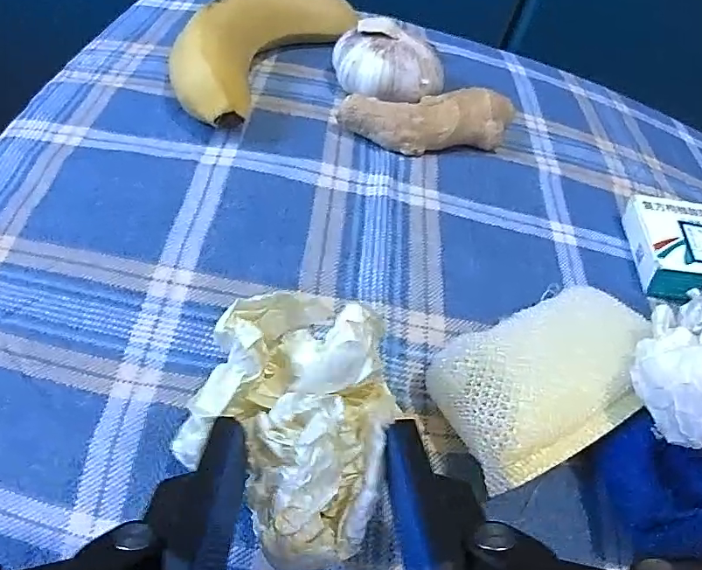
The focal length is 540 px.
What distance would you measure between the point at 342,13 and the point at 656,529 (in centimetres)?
28.6

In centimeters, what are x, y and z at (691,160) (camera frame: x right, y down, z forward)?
(24.5, -8.9, 32.3)

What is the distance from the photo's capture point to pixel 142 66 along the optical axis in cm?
24.6

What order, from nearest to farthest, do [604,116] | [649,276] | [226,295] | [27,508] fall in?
[27,508] < [226,295] < [649,276] < [604,116]

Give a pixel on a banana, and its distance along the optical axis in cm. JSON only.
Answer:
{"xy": [237, 47], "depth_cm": 22.8}

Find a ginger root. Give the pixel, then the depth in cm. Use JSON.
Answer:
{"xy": [429, 121], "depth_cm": 23.1}

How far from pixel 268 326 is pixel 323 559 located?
5.5cm

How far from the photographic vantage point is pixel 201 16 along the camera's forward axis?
0.223 metres

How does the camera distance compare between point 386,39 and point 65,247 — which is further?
point 386,39

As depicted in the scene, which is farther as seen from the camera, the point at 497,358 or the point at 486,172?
the point at 486,172

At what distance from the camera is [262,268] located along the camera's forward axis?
180 millimetres

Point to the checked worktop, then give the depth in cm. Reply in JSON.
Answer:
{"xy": [88, 257], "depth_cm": 16.6}

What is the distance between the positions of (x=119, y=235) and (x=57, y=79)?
0.396 ft

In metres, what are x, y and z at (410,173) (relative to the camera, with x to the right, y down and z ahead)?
(0.026, -0.048, 0.230)

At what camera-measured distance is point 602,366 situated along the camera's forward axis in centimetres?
14.9

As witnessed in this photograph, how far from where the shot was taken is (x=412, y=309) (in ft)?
0.601

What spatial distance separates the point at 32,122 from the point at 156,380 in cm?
14.5

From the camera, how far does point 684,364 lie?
0.122 meters

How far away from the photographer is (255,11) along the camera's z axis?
0.244 m

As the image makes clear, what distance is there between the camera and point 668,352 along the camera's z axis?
12.8 centimetres

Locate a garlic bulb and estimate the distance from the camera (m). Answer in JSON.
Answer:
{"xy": [387, 60], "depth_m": 0.240}
